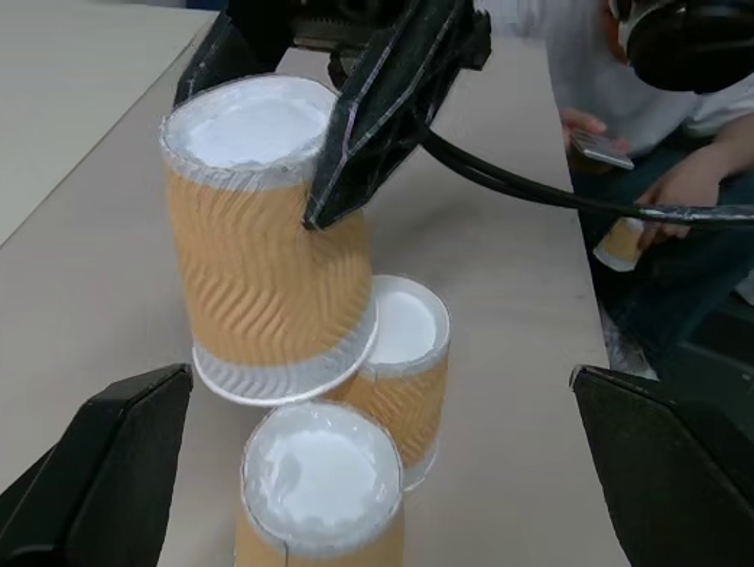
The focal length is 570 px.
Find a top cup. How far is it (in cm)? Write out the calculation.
Location: (282, 311)
Opposite edges: (244, 80), (298, 400)
Span in the image = √((298 - 244)² + (400 - 80)²) = 325 px
Actual span ≈ 10.2 cm
Distance = focal length · actual span / span in the image = 570 · 10.2 / 325 = 17.9 cm
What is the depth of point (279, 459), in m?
0.180
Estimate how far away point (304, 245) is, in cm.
15.8
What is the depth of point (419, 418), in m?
0.233
